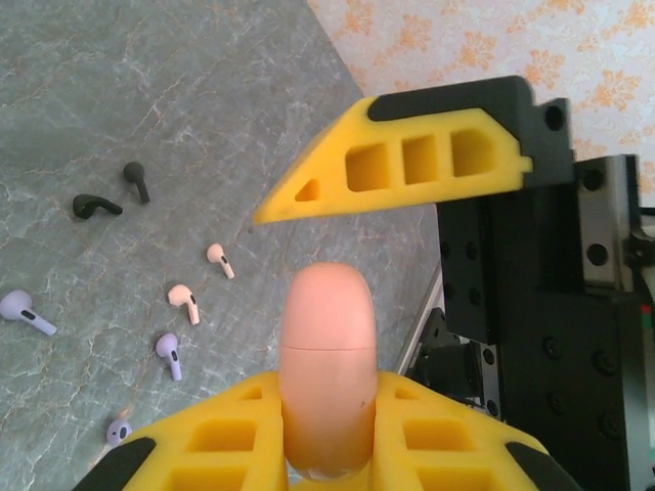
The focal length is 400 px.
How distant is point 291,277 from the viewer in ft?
1.296

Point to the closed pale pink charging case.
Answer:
(328,318)

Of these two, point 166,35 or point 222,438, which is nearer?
point 222,438

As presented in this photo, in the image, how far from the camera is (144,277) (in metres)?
0.292

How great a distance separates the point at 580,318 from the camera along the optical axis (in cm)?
10.4

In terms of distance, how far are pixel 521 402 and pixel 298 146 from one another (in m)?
0.388

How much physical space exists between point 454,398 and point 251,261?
29.1 cm

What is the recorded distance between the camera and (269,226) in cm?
39.5

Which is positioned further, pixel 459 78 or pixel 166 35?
pixel 459 78

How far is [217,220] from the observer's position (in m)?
0.354

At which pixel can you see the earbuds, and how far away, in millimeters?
(185,299), 298 millimeters

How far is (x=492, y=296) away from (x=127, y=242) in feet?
0.830

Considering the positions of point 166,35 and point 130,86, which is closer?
point 130,86

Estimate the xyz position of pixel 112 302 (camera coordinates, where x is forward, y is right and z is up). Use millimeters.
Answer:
(271, -142, -38)

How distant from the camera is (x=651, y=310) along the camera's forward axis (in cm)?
10.5

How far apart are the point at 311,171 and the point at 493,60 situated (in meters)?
0.595

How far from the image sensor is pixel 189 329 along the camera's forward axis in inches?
11.97

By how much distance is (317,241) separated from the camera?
1.446 ft

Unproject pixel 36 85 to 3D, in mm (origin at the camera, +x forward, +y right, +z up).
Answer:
(278, -200, 112)
